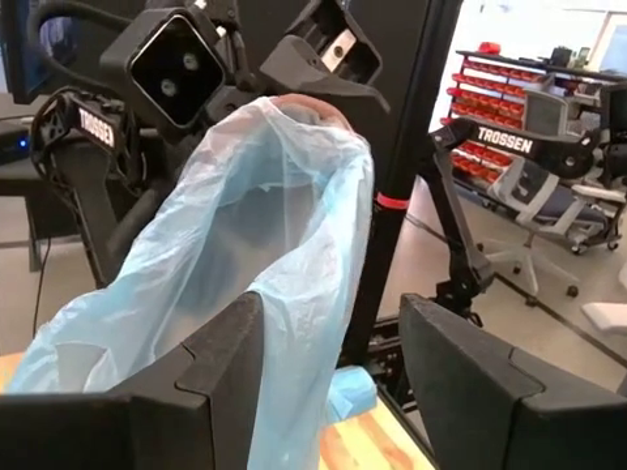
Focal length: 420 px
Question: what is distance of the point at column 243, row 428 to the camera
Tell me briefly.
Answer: 7.7 cm.

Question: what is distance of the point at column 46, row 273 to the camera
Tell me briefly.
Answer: 208.9 cm.

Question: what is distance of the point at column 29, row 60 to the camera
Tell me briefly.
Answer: 61.2 cm.

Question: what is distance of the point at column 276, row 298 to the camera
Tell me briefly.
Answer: 10.6 cm.

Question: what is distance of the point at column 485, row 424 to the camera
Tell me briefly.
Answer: 6.9 cm.

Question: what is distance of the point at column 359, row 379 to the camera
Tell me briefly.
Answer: 66.4 cm.

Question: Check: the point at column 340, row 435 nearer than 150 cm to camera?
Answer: yes

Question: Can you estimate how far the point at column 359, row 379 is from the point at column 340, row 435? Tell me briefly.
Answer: Close to 9.1 cm.

